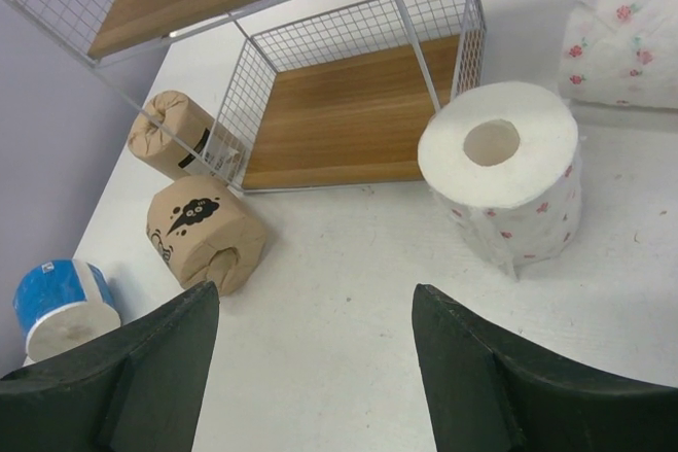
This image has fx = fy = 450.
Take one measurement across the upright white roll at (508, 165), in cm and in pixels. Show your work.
True span ≈ 15.7 cm
Endpoints: (466, 91), (559, 254)
Span in the image = √((559 - 466)² + (254 - 91)²) = 188 px
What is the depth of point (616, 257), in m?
0.358
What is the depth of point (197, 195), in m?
0.508
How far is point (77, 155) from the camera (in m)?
0.786
